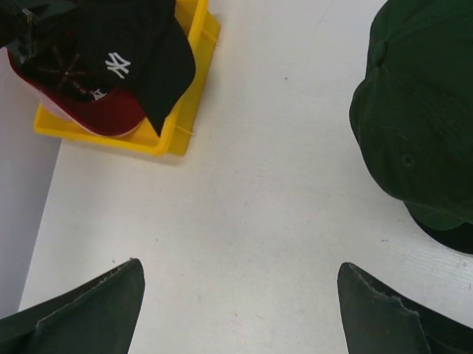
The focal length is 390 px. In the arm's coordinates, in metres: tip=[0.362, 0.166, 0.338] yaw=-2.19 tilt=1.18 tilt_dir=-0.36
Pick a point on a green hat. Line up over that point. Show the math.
Green hat: at (461, 109)
Where the gripper would land: (406, 298)
Error right in the image ≈ 0.078 m
Error up in the image ≈ 0.087 m
Image right, in the arm's axes = (cos(yaw), sin(yaw)) = (cos(-2.19), sin(-2.19)) = (-0.580, -0.814)
Image up, in the arm's axes = (-sin(yaw), cos(yaw)) = (0.814, -0.580)
Move = error right × image right + error up × image up = 0.078 × (-0.580, -0.814) + 0.087 × (0.814, -0.580) = (0.026, -0.114) m
New position = tip + move = (0.362, 0.166) + (0.026, -0.114) = (0.388, 0.052) m
Distance to move = √(0.026² + (-0.114)²) = 0.117 m
Lined up before moving (within 0.02 m)? 0.117 ≥ 0.02, so no
